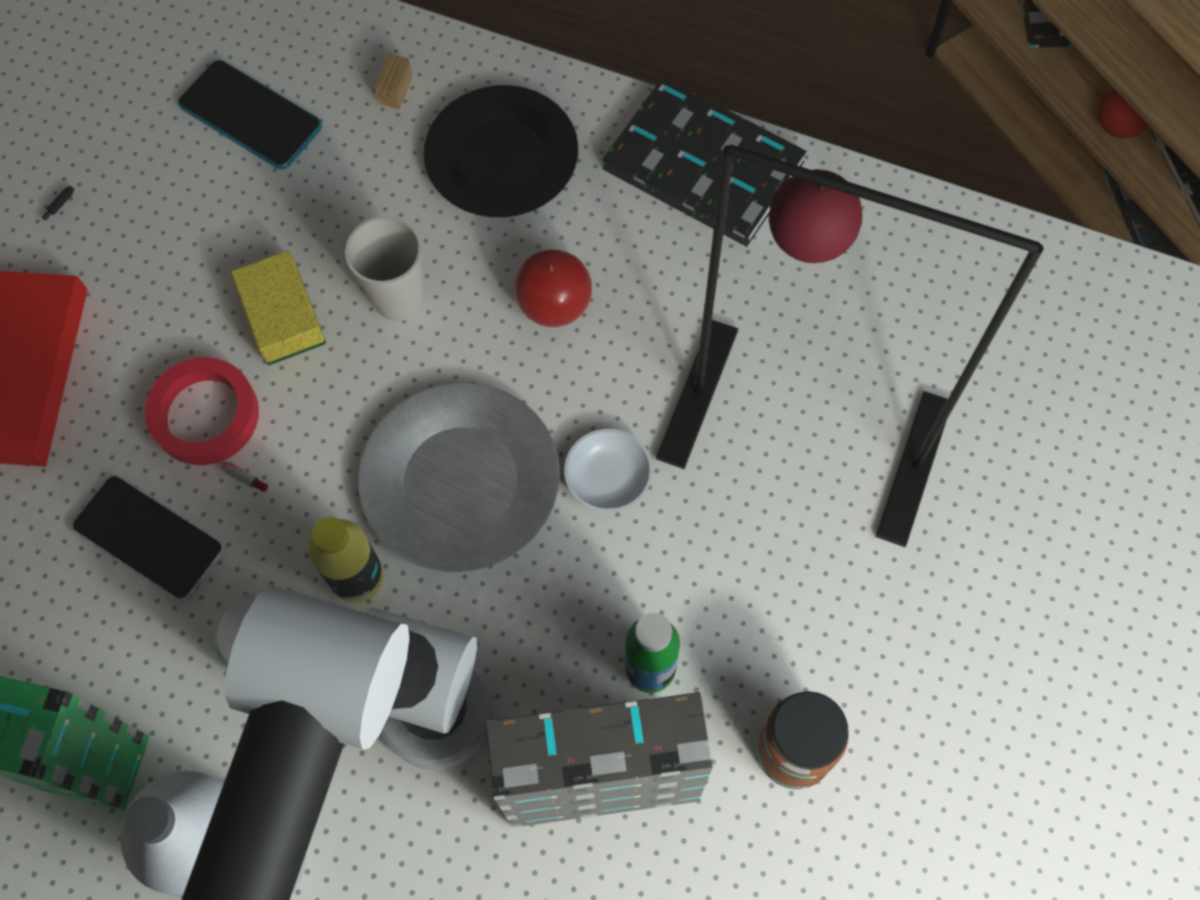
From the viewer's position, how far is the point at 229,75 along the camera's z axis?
1.54m

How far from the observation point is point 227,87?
1534 mm

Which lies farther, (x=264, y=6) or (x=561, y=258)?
(x=264, y=6)

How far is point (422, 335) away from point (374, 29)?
38.6 cm

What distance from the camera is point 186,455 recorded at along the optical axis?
1.36m

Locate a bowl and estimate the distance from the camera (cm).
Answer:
[608,470], 137.1 cm

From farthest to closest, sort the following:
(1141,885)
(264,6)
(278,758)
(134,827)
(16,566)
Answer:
1. (264,6)
2. (16,566)
3. (1141,885)
4. (134,827)
5. (278,758)

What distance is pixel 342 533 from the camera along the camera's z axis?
1214 millimetres

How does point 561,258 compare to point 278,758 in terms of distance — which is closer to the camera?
point 278,758

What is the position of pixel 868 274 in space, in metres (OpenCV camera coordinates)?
(0.277, -0.181, 1.449)

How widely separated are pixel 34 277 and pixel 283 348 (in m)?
0.27

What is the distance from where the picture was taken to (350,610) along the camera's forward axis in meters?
0.85

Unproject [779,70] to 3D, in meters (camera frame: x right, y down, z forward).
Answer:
(0.299, -0.633, 2.340)

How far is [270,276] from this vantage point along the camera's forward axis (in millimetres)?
1417

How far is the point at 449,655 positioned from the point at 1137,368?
769 mm

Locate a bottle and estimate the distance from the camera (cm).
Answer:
[651, 653], 118.3 cm

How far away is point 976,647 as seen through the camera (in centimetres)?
130.7

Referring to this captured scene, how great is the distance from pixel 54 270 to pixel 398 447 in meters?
0.42

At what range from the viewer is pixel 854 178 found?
1.49 metres
